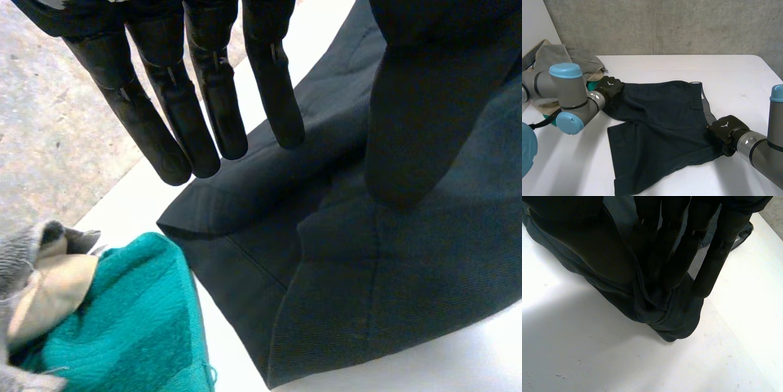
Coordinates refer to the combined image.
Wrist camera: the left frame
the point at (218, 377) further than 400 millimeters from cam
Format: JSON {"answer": false}
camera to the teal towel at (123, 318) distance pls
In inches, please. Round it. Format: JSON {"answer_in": 8}
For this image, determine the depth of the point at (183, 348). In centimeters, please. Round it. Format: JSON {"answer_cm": 16}
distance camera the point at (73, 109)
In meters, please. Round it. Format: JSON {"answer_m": 0.47}
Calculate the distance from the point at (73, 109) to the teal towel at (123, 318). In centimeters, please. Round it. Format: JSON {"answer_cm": 38}
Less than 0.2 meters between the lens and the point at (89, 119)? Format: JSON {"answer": false}
